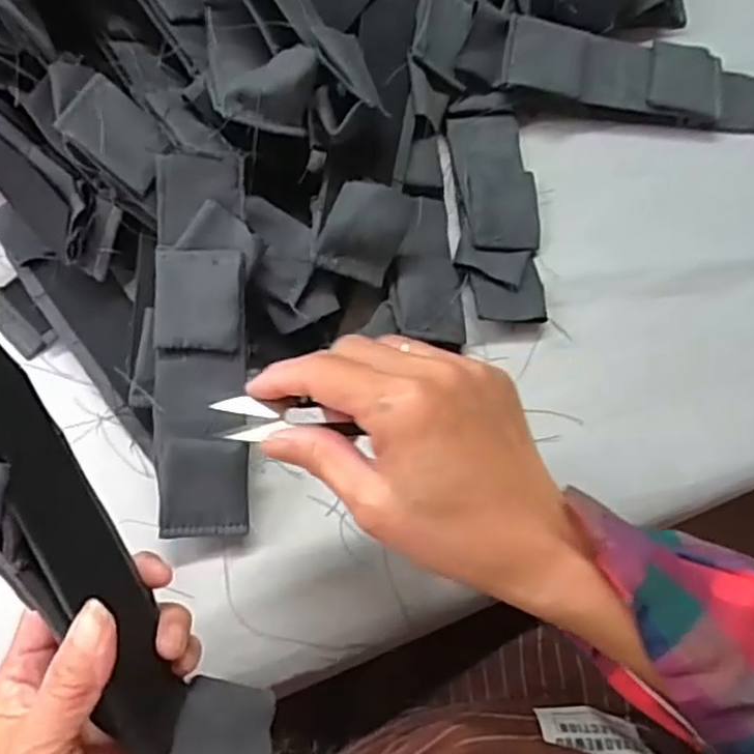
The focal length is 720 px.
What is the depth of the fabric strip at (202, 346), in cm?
37.9
